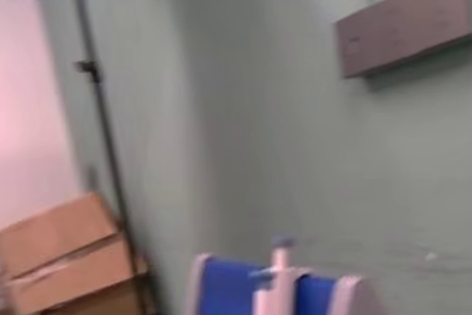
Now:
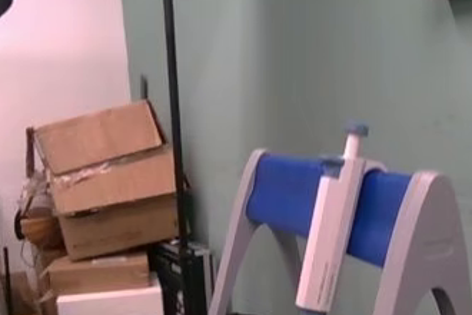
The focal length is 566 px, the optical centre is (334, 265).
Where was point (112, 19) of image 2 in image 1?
[51, 114]
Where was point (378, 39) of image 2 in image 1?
[305, 118]
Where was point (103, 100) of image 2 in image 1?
[51, 192]
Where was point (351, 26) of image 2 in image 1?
[278, 107]
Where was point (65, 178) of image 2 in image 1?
[22, 280]
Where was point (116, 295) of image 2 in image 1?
out of view
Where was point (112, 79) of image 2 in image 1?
[58, 171]
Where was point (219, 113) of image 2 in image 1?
[167, 196]
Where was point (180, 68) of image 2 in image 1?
[124, 155]
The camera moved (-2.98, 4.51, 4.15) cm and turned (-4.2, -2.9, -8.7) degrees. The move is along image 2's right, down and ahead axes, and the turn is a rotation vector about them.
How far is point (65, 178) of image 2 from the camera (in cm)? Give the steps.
Same point in image 1: (22, 280)
Lens distortion: small
Corrected for the turn = (22, 280) rotated by (4.2, 2.9, 8.7) degrees = (62, 195)
Shift in y = 195 − 178 = 17 px
Pixels from centre = 195 − 265 = -70 px
Depth = (focal length × move down − pixels from centre × move ahead) / shift = (566 × 4.51 − (-70) × 4.15) / 17 = (2552.66 − (-290.5)) / 17 = 2843.16 / 17 = 167.2 cm
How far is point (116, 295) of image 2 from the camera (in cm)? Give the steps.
Same point in image 1: out of view, so can't triangulate
Depth by eye ≈ 164.3 cm
